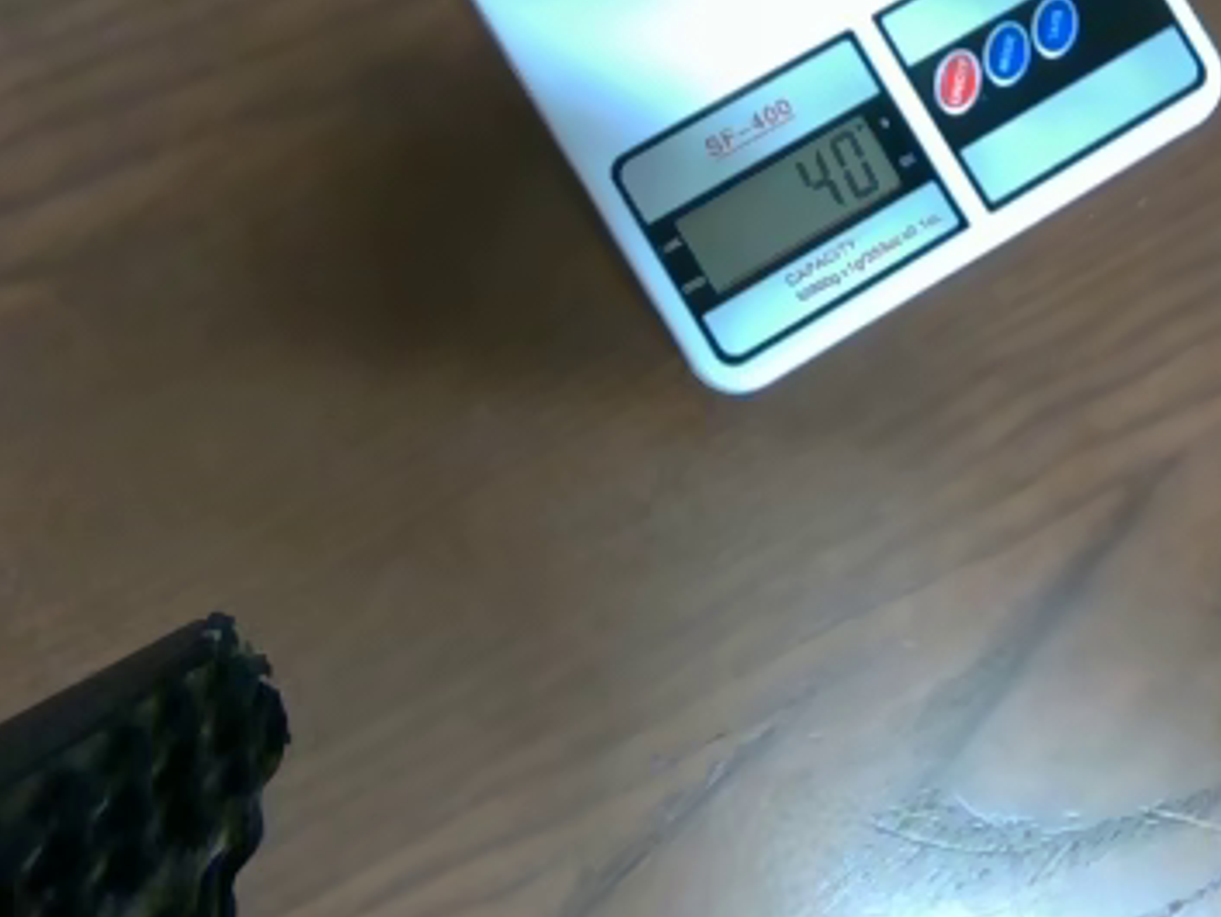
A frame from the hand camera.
- Before I do anything, I need to know how wide the display at <835, 178> is. Give it in m. Roughly is fine.
- 0.02 m
